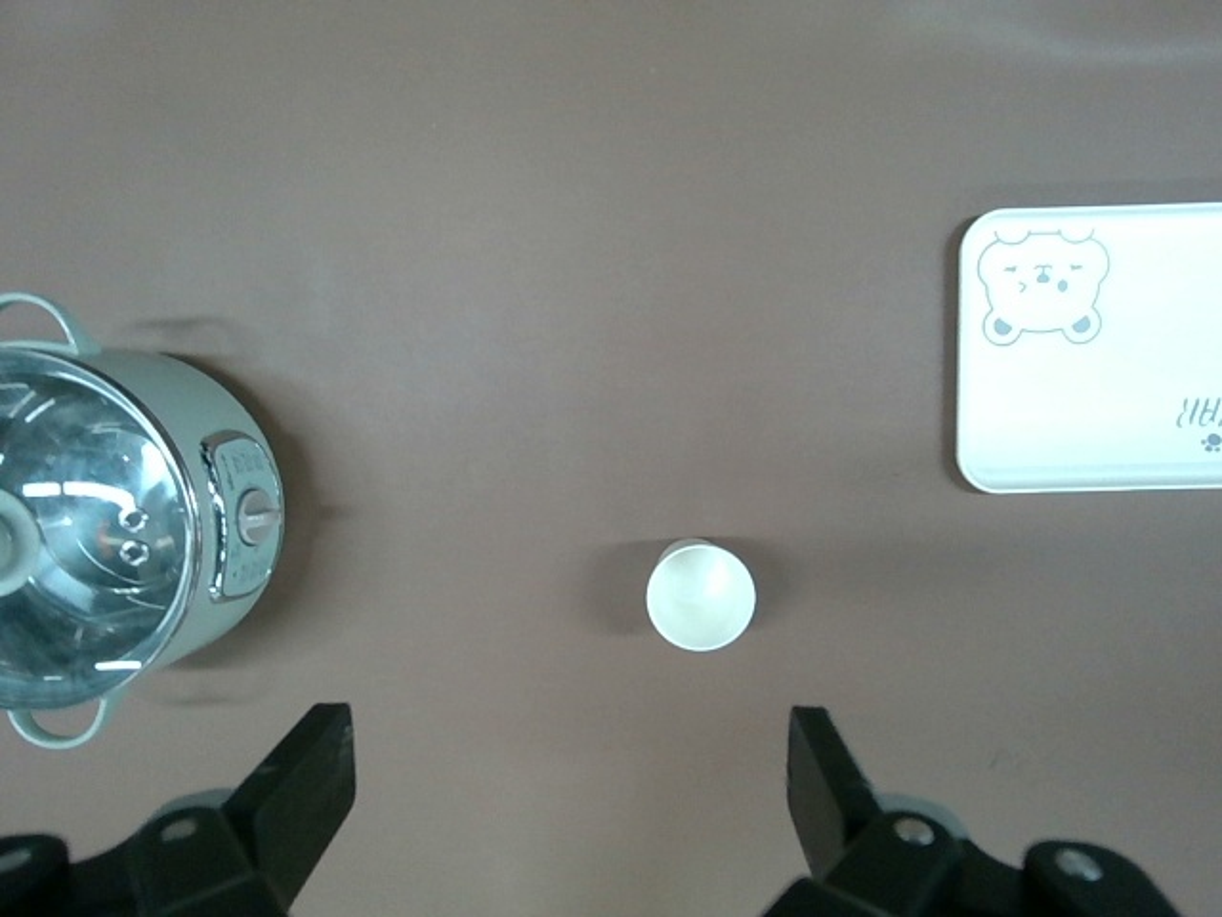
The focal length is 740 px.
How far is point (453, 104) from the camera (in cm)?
57.9
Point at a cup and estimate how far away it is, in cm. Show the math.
Location: (701, 595)
Opposite edges: (676, 647), (726, 548)
Size in pixels = sqrt((726 - 676)^2 + (647 - 548)^2) = 111 px
Actual size: about 8.0 cm
Distance = focal length * actual size / size in pixels = 740 * 8.0 / 111 = 53.3 cm
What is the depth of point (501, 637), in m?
0.618
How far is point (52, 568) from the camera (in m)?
0.499
